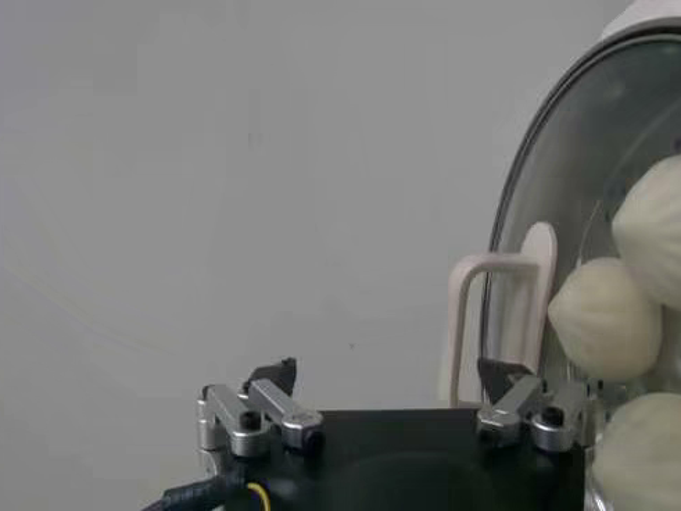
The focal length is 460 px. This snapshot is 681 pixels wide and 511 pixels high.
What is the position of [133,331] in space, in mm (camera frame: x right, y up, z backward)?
(-237, -87, -533)

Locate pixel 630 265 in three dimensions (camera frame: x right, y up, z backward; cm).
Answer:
(15.0, -0.5, -22.6)

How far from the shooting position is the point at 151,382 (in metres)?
0.538

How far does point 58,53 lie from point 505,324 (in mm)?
538

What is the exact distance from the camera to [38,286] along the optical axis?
52.8cm

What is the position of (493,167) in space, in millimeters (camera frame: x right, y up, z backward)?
(176, 101, -515)

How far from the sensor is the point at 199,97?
0.517 meters

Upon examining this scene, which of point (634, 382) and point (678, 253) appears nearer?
point (678, 253)

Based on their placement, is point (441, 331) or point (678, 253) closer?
point (678, 253)

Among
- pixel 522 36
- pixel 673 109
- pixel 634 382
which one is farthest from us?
pixel 522 36

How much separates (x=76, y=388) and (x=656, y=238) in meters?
0.583

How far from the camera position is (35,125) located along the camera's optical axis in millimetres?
516

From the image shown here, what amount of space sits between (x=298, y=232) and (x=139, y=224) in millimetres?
180

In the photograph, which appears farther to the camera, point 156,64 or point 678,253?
point 156,64

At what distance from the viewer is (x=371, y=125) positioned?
51.8cm

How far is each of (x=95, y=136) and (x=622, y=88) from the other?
51.0 centimetres

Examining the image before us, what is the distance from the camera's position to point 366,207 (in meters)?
0.525

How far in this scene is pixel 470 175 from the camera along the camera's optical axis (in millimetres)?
518

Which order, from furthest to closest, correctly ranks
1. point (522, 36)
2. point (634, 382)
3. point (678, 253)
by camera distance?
1. point (522, 36)
2. point (634, 382)
3. point (678, 253)

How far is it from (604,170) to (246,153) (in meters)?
0.366

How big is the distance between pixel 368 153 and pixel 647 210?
34.5 cm

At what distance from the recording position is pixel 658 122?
25.6cm

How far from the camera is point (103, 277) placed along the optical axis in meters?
0.529
